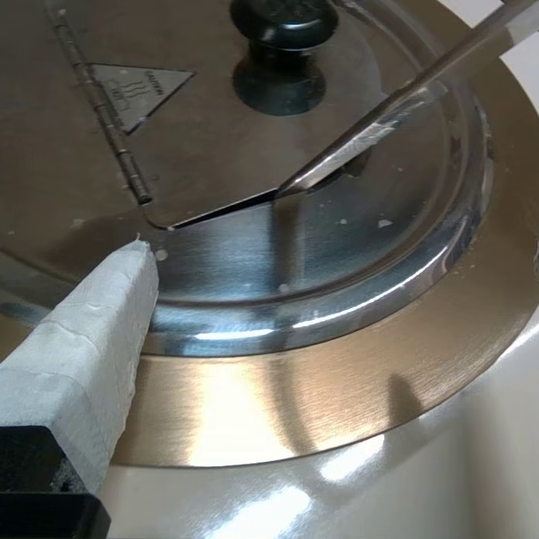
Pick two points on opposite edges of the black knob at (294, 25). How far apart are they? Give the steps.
Actual size ≈ 3.9 cm
Edges: (235, 25), (337, 25)
Size in the image = 337 - 235 = 102 px
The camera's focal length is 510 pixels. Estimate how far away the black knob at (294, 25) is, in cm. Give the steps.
Depth = focal length × actual size / size in the image = 510 × 3.9 / 102 = 19.5 cm
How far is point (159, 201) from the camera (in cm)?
16.7
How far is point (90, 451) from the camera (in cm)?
8.7
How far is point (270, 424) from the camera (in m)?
0.14
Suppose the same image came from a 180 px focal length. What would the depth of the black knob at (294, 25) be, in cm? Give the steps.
Depth = focal length × actual size / size in the image = 180 × 3.9 / 102 = 6.9 cm
